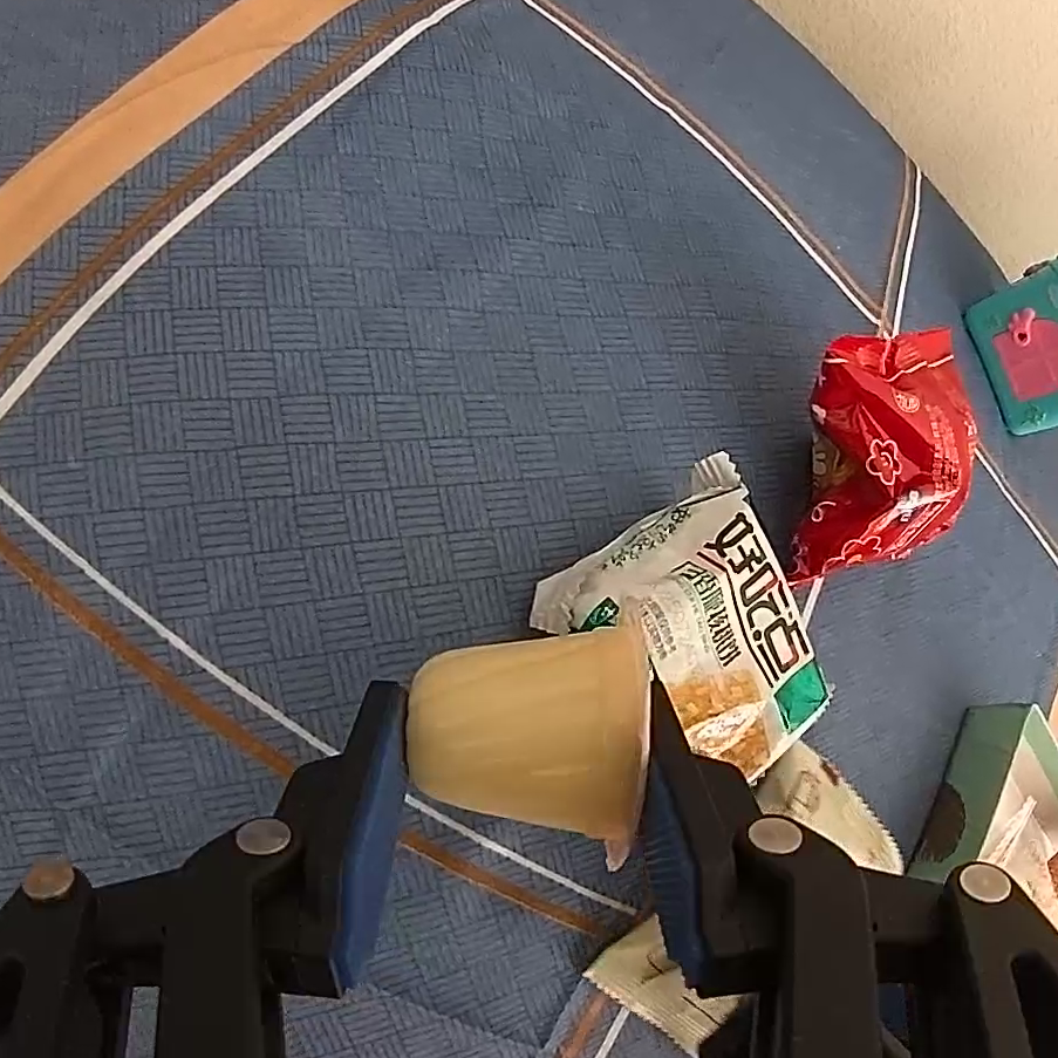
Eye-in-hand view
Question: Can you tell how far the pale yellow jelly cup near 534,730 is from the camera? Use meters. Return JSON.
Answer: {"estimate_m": 0.101}

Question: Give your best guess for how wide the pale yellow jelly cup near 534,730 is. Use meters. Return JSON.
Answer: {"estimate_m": 0.035}

